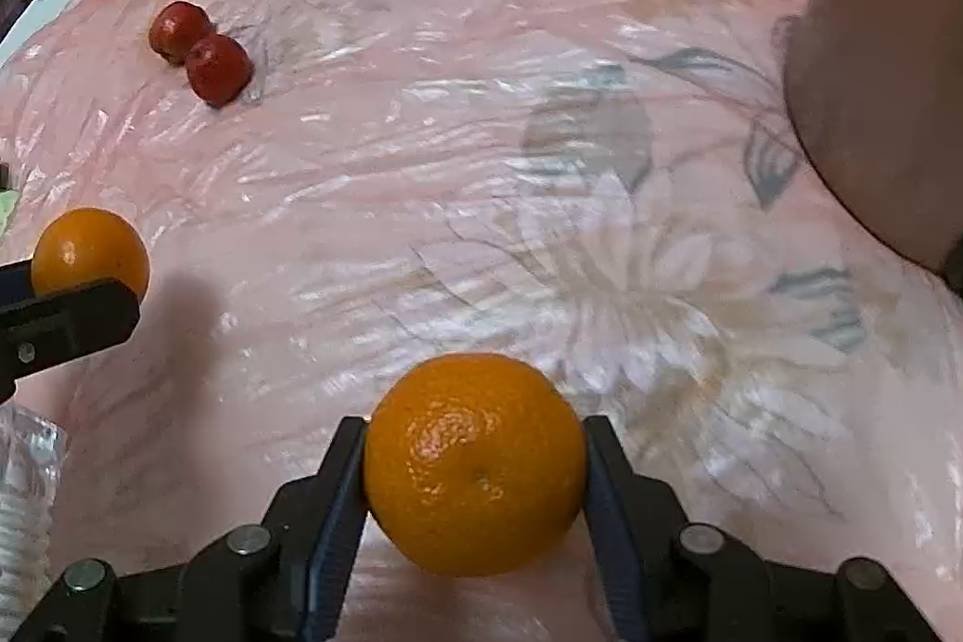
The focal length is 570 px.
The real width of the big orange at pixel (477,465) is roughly 1.6 in.
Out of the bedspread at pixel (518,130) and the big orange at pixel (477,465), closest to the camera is the big orange.
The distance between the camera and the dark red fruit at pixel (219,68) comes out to 9.4 in.
